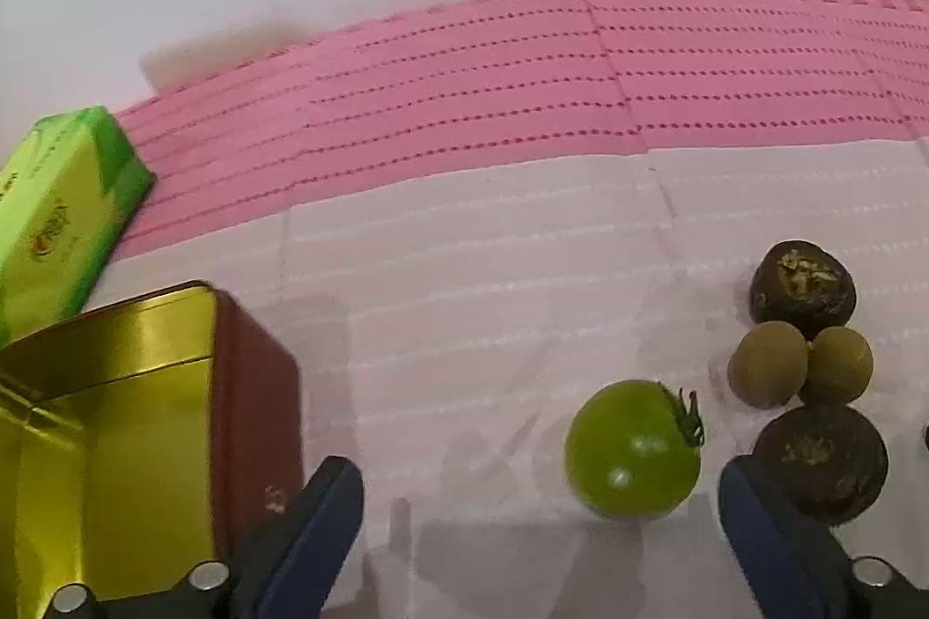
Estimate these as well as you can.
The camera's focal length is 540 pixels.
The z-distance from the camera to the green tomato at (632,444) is 13.1 centimetres.
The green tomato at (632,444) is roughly 3.5 centimetres across.
